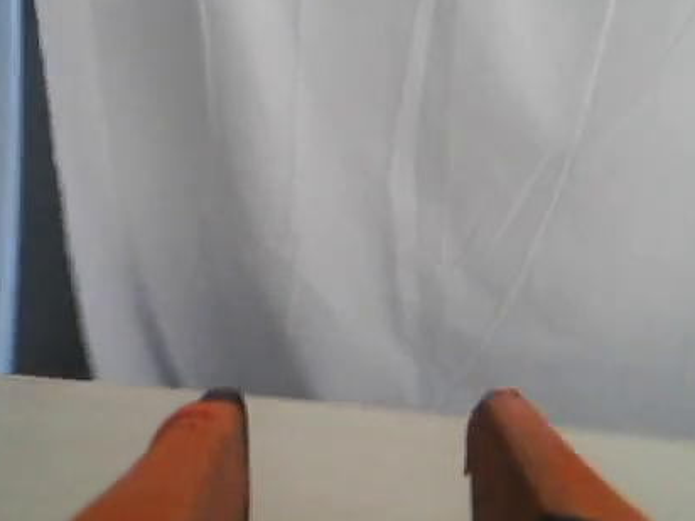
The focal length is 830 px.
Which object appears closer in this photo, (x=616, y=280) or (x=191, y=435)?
(x=191, y=435)

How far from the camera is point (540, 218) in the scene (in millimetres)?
788

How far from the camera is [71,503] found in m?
0.52

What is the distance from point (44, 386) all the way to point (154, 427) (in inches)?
4.23

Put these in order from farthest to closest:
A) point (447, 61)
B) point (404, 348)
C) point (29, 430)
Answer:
point (404, 348) > point (447, 61) > point (29, 430)

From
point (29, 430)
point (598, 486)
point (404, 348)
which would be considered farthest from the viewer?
point (404, 348)

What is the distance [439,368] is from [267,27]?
0.37 m

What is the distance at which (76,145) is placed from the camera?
0.79m

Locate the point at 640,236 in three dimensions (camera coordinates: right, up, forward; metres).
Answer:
(0.278, 0.023, 0.788)

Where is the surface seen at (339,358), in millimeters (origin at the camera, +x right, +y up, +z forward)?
(-7, -98, 833)

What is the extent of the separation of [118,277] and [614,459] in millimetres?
493

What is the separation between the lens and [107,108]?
801 mm

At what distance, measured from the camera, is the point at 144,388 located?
0.68 meters

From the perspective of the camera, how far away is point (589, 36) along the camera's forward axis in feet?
2.42

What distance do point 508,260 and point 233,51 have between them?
32.5 cm

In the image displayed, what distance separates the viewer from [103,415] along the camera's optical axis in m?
0.63

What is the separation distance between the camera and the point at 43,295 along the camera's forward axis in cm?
105.2

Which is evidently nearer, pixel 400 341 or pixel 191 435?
pixel 191 435

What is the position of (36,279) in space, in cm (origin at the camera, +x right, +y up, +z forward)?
(-39.0, -2.3, 105.2)

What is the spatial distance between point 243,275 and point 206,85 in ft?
0.61

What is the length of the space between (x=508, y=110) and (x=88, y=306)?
44.0 centimetres

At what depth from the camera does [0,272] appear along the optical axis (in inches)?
42.11
